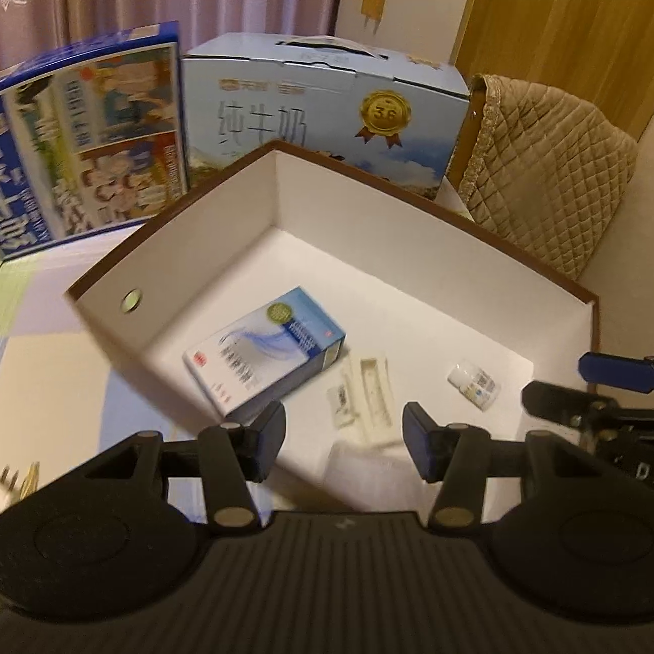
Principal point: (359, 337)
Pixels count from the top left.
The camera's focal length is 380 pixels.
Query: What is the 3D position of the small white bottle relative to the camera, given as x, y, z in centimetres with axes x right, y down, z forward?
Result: (11.2, 5.7, 31.3)
